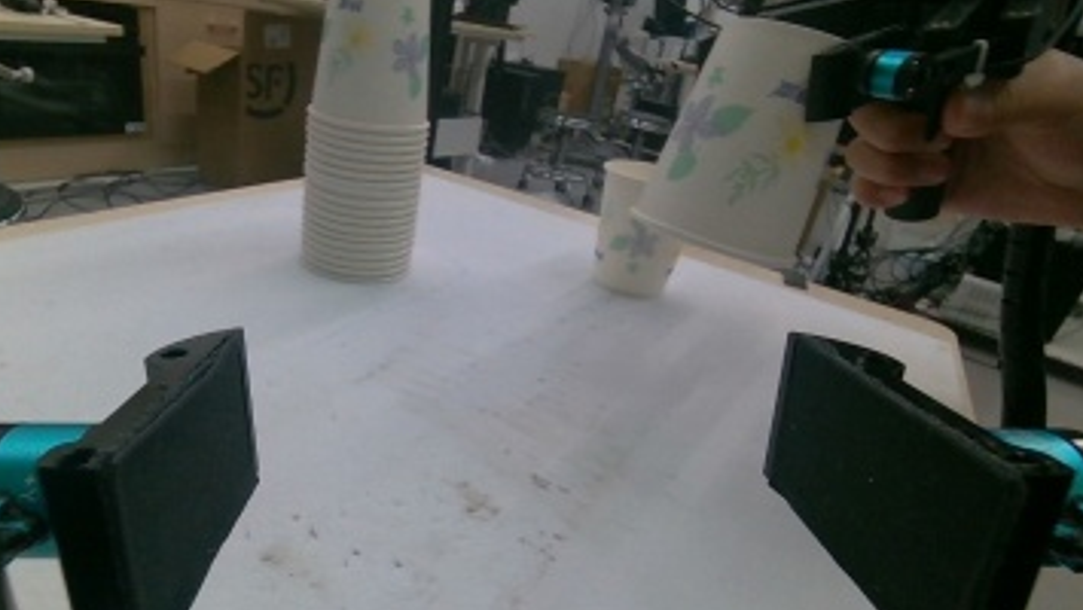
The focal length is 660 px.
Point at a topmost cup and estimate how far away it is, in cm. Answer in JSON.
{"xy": [373, 62], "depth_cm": 35.4}
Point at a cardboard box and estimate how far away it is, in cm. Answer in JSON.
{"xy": [254, 77], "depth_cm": 248.6}
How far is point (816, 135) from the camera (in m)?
0.24
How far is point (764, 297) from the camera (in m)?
0.51
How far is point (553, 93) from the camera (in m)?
3.62
